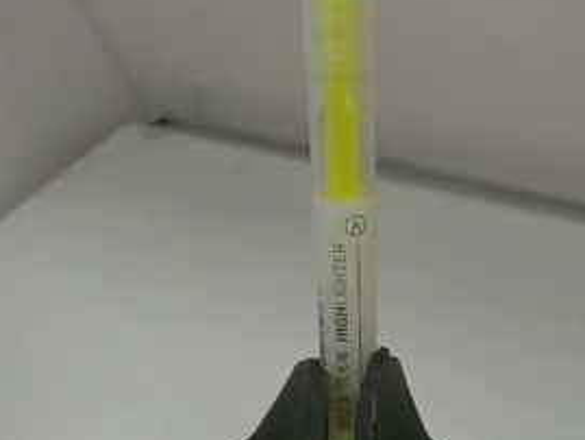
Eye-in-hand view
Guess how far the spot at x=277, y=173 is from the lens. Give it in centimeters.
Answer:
It's roughly 76.0 cm from the lens.
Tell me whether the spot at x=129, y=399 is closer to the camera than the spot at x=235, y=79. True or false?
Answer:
True.
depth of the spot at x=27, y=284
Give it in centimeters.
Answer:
Maybe 75.0 cm.
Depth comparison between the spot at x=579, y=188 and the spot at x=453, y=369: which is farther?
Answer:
The spot at x=579, y=188 sits farther back.
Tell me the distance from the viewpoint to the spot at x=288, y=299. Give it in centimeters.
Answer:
Approximately 61.7 cm.
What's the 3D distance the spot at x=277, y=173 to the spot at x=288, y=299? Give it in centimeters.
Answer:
I get 17.3 cm.
